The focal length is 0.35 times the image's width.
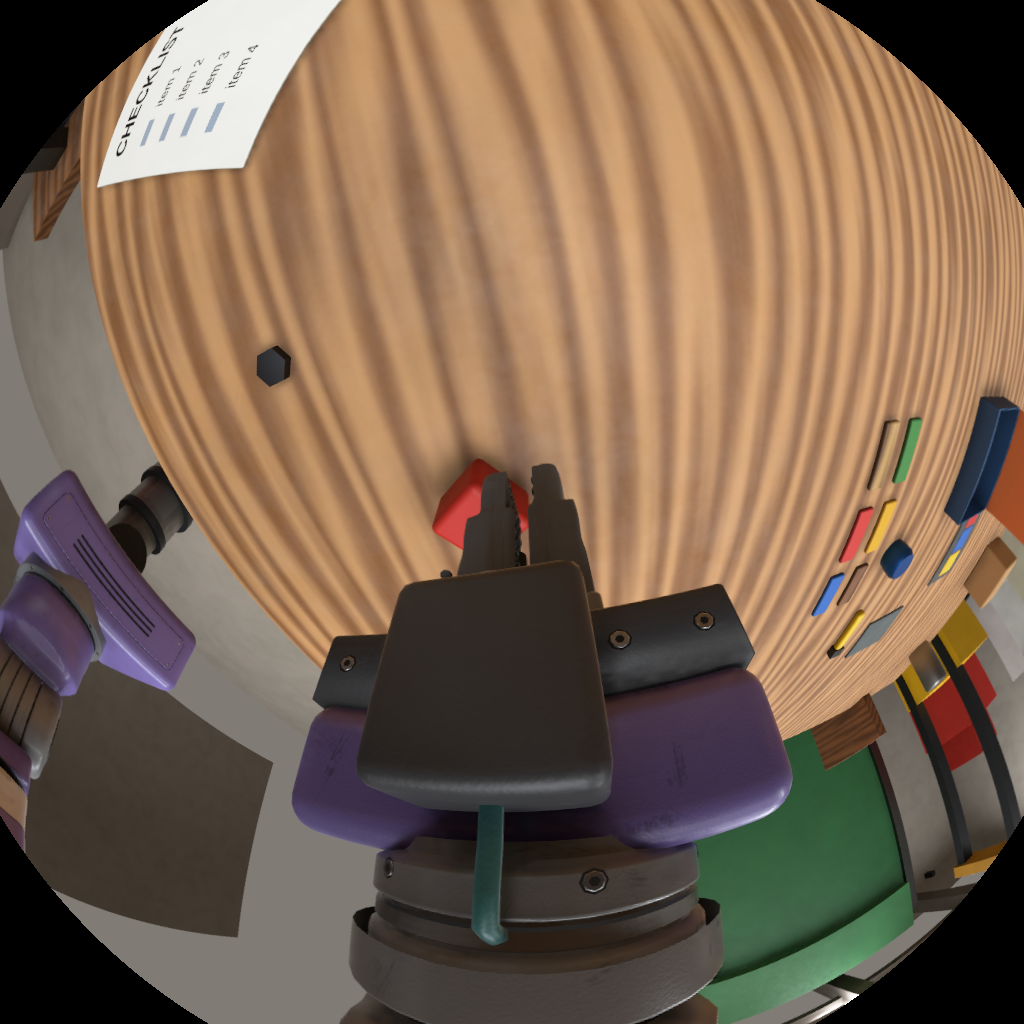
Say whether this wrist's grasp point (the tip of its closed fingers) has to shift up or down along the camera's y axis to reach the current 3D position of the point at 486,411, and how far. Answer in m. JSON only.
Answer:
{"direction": "up", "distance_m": 0.065}

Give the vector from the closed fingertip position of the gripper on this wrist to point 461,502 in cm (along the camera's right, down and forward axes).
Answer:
(-4.0, 0.1, 8.5)

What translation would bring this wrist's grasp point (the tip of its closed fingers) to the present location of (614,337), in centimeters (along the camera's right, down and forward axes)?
(6.3, -11.0, 5.8)

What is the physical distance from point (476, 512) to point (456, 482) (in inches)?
1.50

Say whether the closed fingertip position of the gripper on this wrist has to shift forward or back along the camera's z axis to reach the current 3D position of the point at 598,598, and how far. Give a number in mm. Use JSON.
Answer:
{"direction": "back", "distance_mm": 73}

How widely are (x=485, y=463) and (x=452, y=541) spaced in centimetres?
6.3

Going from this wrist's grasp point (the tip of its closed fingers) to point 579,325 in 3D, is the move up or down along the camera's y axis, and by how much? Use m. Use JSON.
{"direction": "up", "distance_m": 0.116}

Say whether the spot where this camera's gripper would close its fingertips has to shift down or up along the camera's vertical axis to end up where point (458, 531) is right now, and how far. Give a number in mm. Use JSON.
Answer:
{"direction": "down", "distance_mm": 22}

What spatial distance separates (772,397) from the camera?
232 mm

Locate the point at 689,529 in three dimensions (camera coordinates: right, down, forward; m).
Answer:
(0.169, 0.017, 0.312)

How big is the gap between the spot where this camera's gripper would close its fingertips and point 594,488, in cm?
14.4

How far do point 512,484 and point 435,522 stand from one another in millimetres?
65

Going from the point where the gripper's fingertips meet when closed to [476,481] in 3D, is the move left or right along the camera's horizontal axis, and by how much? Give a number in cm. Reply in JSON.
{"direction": "left", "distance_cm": 3.0}

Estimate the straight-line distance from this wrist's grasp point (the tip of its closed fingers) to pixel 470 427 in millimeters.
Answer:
119

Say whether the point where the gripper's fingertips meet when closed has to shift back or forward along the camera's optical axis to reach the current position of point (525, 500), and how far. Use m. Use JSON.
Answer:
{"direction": "forward", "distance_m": 0.114}

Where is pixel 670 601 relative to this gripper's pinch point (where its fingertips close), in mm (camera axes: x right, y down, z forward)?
(27, 26, -90)

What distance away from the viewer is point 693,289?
7.51 inches

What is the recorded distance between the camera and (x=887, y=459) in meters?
0.245

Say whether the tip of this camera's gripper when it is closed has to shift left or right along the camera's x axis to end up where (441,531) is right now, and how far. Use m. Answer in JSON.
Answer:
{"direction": "left", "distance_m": 0.057}

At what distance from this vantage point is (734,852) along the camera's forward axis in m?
1.889
